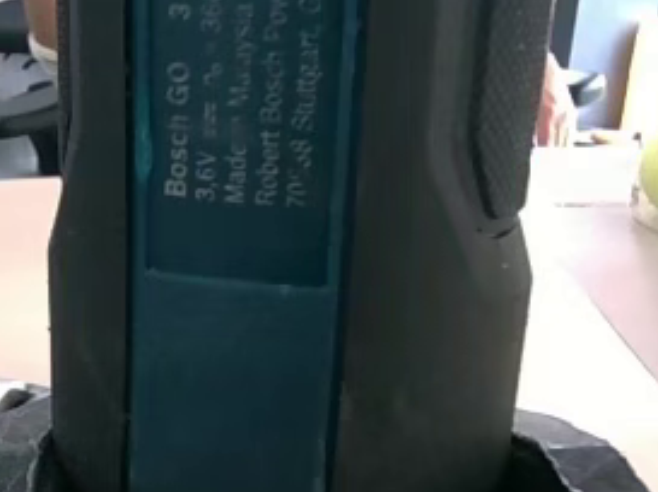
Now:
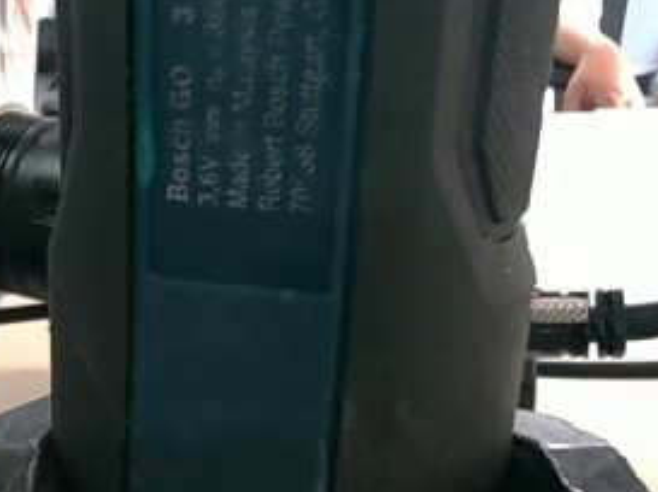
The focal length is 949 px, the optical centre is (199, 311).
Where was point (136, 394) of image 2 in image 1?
on the gripper
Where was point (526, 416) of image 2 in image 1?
on the gripper
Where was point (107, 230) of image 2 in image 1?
on the gripper
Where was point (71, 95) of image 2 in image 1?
on the gripper
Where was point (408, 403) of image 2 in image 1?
on the gripper
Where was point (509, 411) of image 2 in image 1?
on the gripper
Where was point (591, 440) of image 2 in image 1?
on the gripper
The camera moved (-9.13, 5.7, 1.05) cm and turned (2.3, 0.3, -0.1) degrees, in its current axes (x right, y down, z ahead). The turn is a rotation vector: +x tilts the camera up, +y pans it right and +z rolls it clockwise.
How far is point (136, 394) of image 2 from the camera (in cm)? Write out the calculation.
Same point in image 1: it moves with the camera, so can't triangulate
Depth by eye ~ 7.0 cm
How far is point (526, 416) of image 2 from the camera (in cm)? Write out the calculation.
Same point in image 1: it moves with the camera, so can't triangulate
Depth by eye ~ 8.4 cm
